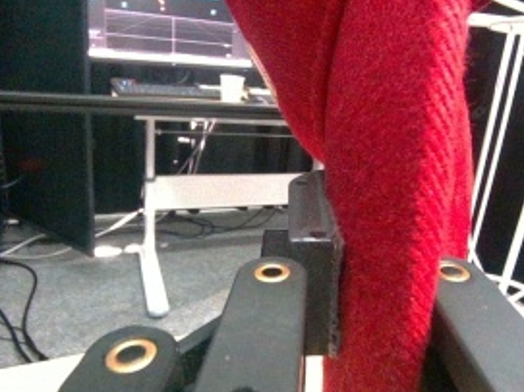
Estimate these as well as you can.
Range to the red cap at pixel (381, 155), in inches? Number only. 2.7
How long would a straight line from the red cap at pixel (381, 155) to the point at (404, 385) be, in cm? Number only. 4.1
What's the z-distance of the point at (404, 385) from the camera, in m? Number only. 0.073
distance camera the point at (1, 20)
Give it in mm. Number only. 1493
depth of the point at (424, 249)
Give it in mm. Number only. 67
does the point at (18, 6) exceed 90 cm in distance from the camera Yes
